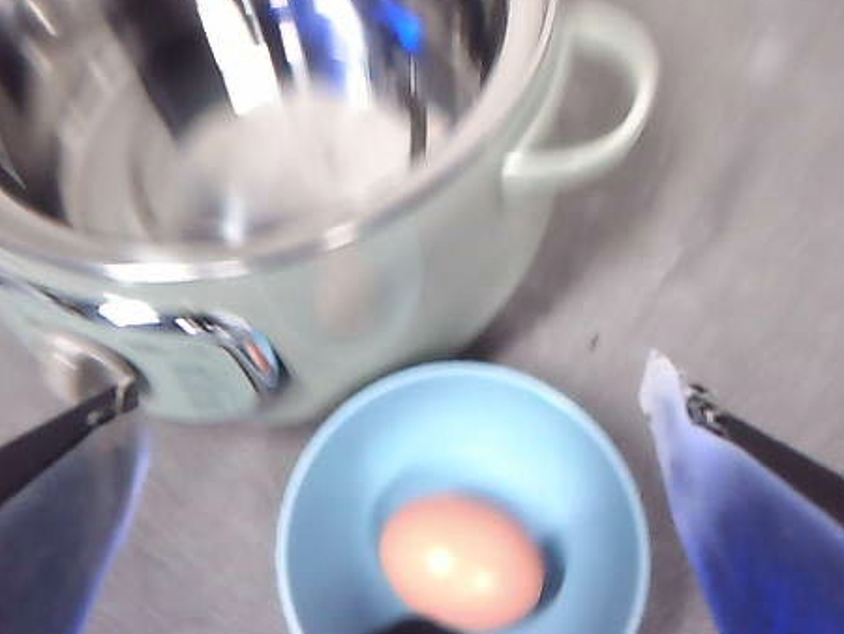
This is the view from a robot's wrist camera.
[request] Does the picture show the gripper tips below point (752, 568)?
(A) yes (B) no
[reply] B
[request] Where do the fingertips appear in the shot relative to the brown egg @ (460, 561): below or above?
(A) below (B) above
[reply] B
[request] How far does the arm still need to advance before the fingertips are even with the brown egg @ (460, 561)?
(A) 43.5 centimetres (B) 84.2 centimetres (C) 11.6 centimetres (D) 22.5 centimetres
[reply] C
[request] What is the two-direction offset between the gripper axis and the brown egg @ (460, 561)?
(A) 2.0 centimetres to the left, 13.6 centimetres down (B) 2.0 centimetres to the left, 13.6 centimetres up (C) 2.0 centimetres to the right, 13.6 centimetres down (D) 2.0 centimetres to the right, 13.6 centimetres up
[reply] C
